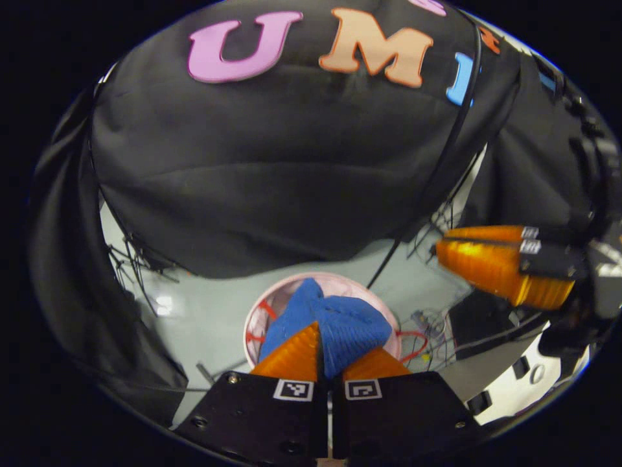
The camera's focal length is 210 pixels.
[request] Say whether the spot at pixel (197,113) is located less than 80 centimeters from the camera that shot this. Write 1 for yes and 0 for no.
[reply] 1
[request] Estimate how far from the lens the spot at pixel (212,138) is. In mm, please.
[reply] About 461 millimeters.
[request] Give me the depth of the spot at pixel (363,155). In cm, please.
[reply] Depth: 57 centimeters.
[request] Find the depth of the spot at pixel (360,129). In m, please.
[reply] 0.50 meters, roughly.
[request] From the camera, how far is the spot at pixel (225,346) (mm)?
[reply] Approximately 881 millimeters.
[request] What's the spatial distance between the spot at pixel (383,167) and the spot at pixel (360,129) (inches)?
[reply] Close to 7 inches.
